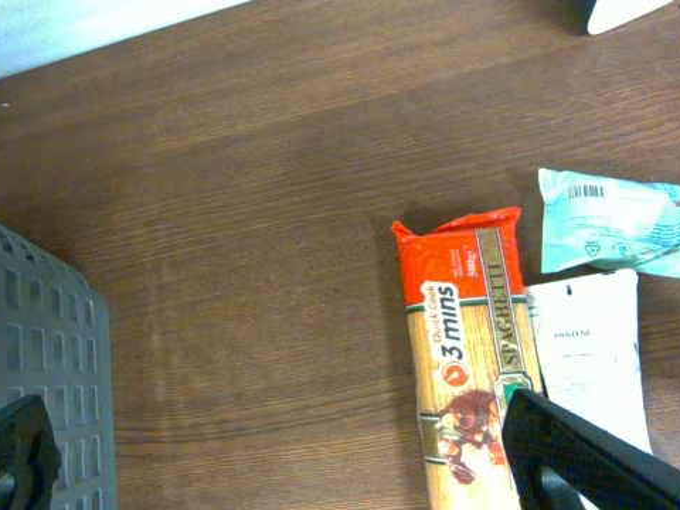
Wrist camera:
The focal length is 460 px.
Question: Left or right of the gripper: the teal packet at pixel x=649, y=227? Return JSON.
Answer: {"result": "right"}

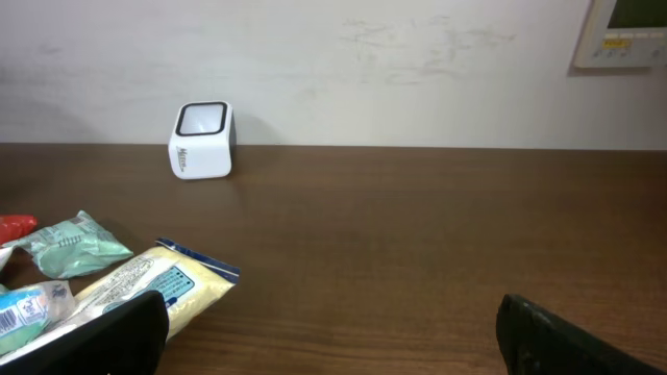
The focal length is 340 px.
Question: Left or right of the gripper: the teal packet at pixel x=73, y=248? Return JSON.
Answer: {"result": "left"}

